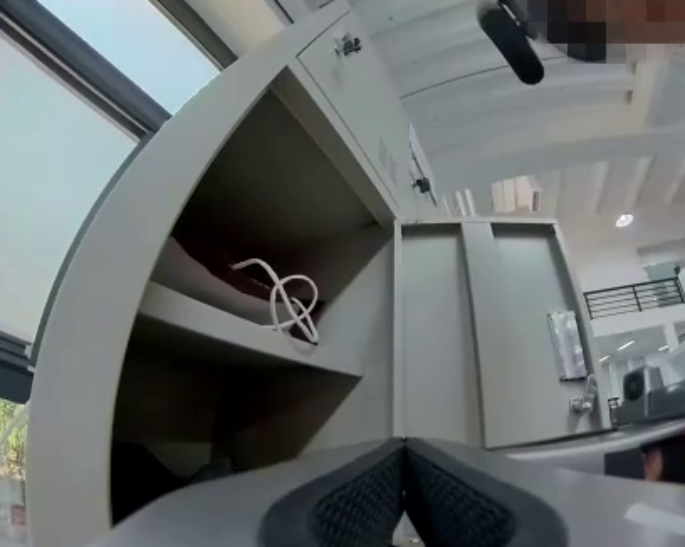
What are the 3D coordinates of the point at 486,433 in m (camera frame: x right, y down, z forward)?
(0.142, 0.164, 0.197)

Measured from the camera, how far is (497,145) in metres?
1.446

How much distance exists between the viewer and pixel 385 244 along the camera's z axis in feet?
1.251

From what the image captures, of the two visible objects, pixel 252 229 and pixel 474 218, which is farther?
pixel 252 229

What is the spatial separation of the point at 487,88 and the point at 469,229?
5.226 ft

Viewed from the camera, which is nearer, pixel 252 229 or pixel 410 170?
pixel 252 229

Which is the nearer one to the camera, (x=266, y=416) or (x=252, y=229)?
(x=266, y=416)

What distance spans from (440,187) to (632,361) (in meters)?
5.409

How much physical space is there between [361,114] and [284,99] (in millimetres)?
142

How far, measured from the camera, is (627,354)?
2.773 metres

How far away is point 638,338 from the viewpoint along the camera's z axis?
2.648 metres

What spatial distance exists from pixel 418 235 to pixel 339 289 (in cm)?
14.4

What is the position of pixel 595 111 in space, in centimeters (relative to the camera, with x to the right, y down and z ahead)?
(158.6, -122.5, 107.5)

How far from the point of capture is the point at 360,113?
335 mm

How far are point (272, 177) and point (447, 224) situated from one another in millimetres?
243

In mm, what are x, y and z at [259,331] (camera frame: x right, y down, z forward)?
(-68, 45, 203)

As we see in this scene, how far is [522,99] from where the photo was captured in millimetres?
1236

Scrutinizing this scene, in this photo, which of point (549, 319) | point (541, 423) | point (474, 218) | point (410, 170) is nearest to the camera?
point (541, 423)

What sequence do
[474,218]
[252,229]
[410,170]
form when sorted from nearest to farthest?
[474,218] → [252,229] → [410,170]

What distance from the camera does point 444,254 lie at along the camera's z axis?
330 millimetres

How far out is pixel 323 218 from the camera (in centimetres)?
40.7

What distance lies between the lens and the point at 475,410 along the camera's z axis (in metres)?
0.217

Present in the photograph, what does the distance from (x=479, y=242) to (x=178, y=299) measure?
1.094ft
